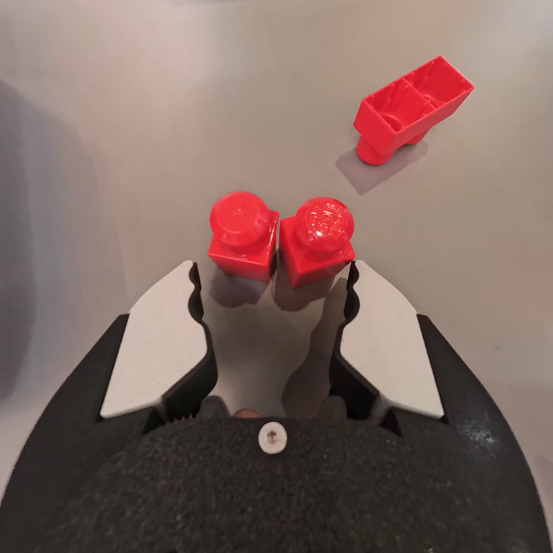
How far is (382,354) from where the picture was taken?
72 mm

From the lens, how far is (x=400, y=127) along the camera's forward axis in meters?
0.157

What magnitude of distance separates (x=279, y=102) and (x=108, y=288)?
18.9 cm

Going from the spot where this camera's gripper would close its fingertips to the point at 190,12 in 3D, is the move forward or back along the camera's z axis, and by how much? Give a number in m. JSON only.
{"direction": "forward", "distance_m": 0.065}

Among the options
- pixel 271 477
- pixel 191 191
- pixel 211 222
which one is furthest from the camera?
pixel 191 191

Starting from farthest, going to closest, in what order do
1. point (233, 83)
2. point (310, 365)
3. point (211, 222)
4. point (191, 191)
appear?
point (233, 83) → point (191, 191) → point (310, 365) → point (211, 222)

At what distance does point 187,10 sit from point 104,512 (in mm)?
332

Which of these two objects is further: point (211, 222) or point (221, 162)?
point (221, 162)

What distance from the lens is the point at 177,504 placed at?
0.133 feet

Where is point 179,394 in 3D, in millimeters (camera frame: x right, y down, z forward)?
(-26, 32, 63)

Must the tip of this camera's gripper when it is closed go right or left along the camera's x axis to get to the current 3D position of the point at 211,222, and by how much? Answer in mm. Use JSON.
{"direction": "left", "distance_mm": 28}

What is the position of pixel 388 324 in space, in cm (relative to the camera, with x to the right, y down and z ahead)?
(3.9, 1.7, 8.2)

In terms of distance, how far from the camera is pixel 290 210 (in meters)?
0.165

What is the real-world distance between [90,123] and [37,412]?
202mm

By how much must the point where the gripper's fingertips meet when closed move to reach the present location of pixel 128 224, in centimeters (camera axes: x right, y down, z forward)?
(-10.2, -2.6, 1.8)

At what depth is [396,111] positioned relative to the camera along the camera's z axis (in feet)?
0.509

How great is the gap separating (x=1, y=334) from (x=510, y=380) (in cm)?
31.2

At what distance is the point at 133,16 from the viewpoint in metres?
0.207

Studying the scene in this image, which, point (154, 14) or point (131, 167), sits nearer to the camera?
point (131, 167)

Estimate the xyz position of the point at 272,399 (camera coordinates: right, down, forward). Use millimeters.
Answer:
(-2, 72, 137)

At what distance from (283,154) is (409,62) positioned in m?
0.141

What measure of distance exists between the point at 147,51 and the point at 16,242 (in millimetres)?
186

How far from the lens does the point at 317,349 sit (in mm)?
143

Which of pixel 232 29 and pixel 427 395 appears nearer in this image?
pixel 427 395

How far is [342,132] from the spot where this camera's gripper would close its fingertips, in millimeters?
121

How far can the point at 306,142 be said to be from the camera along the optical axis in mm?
178

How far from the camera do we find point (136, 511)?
0.130 feet
